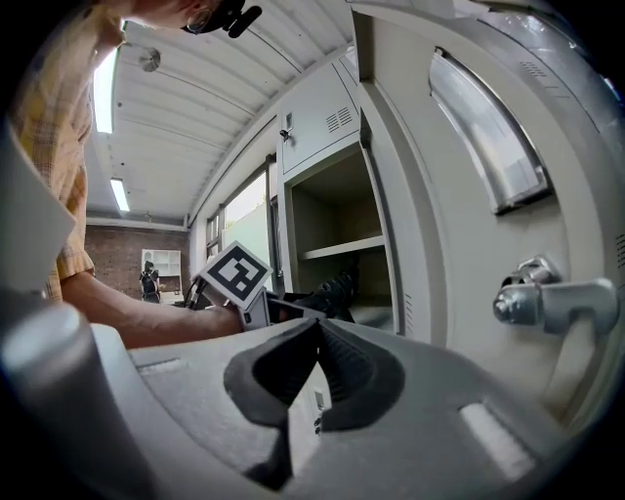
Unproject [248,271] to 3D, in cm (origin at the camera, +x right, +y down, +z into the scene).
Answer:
(-7.5, 2.9, 15.9)

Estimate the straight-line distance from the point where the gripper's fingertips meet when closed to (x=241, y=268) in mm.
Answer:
96

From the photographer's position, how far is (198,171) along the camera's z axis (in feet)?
6.869

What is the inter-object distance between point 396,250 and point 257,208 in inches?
78.75

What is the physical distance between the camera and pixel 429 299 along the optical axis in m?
0.103

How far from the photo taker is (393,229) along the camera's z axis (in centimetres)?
23.7

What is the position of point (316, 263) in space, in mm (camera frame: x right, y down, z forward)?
(8, 53, 479)

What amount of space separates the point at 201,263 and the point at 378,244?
3975 millimetres

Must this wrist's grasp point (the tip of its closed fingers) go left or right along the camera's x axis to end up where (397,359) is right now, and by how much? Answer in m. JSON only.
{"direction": "right", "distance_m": 0.042}

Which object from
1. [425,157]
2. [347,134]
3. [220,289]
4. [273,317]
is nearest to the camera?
[425,157]

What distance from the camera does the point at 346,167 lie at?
0.369m

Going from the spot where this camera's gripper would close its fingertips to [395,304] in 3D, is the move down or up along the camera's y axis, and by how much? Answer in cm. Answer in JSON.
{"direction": "down", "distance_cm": 4.5}

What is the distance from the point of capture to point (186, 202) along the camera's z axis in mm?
2883

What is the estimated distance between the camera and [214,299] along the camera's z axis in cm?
16.3

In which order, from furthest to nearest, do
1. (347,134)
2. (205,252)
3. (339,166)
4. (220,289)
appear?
(205,252), (339,166), (347,134), (220,289)

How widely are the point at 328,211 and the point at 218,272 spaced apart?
0.557m

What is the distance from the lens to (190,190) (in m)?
2.544

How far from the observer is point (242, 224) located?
2163mm

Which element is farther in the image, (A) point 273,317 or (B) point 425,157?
(A) point 273,317

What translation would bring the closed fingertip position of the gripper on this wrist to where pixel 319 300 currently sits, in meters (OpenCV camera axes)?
(0.017, 0.040, 0.141)

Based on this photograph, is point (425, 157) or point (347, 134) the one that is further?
point (347, 134)

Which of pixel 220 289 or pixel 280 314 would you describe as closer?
pixel 220 289

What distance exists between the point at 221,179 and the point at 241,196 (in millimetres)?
464

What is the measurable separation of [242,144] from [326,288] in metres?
2.134

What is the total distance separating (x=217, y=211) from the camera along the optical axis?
3.032 metres

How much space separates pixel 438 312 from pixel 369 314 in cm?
35.9

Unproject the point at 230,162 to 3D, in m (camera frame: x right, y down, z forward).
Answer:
(-1.237, -1.254, 1.845)
